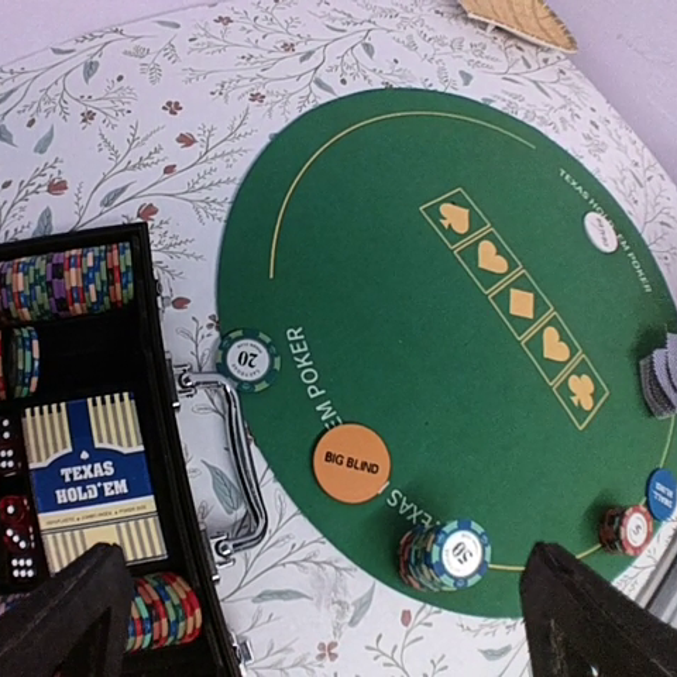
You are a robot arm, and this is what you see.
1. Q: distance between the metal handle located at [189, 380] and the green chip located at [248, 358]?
~1.7 inches
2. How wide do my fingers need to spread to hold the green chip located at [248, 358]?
My estimate is 1.5 inches.
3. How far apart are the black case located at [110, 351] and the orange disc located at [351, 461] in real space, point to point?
Roughly 6.2 inches in a straight line.
